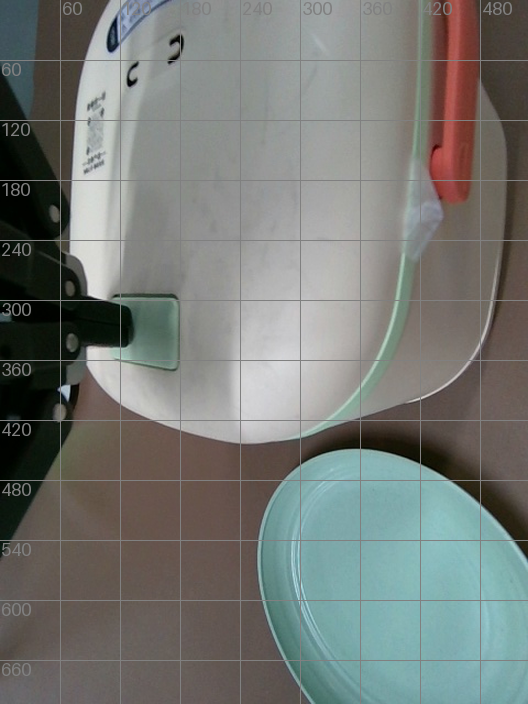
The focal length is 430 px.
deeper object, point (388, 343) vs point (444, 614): Point (444, 614).
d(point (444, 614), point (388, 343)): 22.4 cm.
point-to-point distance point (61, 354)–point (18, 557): 80.3 cm.
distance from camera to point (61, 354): 10.2 cm.
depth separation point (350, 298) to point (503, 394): 12.7 cm.
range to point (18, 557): 72.4 cm.
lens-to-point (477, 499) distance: 24.8 cm.
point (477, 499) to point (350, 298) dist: 19.8 cm.
